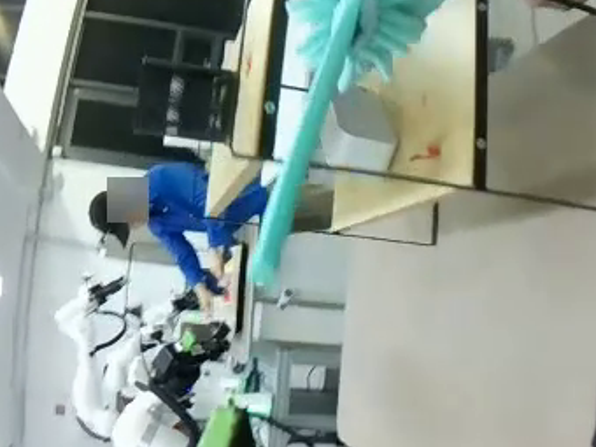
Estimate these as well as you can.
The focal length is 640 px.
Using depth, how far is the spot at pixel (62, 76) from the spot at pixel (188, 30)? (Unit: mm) 1375
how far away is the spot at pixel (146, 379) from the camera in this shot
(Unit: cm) 116.4
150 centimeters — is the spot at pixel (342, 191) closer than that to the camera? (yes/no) Yes.
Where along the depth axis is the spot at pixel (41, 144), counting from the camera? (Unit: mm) 5781
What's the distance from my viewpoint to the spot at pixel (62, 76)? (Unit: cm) 593.2
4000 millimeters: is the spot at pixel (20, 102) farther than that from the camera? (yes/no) Yes.
